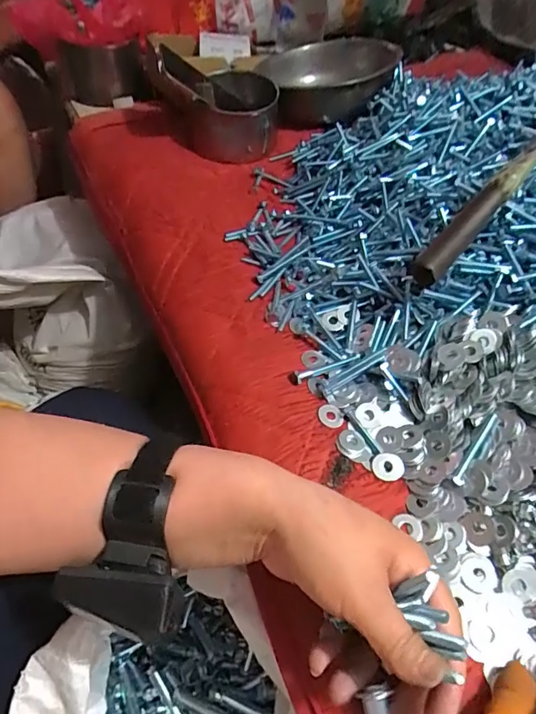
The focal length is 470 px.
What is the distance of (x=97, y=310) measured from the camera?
692 mm

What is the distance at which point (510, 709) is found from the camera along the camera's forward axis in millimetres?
246

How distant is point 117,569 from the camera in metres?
0.257

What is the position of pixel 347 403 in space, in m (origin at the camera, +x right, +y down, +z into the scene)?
(0.066, 0.039, 0.394)

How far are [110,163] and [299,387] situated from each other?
1.559 feet

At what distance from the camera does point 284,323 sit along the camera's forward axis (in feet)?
1.479

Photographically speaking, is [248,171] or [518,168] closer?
[518,168]

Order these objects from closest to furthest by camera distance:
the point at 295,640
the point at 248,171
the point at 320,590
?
the point at 320,590
the point at 295,640
the point at 248,171

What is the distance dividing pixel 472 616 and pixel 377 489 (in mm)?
97

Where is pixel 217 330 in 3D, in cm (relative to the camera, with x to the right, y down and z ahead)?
(-4.7, -2.5, 44.1)

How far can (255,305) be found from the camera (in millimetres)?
464

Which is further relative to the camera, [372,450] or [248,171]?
[248,171]

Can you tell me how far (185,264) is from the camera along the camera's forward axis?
511 mm

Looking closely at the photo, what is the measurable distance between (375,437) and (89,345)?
0.498m

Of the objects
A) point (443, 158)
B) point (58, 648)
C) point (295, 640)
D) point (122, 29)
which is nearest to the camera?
point (295, 640)

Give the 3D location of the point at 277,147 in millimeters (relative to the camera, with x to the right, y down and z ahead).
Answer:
(15, -319, 715)

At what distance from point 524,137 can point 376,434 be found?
1.308ft

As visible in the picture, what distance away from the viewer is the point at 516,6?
3.062 feet

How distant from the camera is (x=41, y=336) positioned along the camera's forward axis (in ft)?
2.425

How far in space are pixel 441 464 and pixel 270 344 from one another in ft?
0.576

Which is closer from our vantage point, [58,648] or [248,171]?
[58,648]

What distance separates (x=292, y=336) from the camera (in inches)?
17.51

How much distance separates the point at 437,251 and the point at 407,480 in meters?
0.187
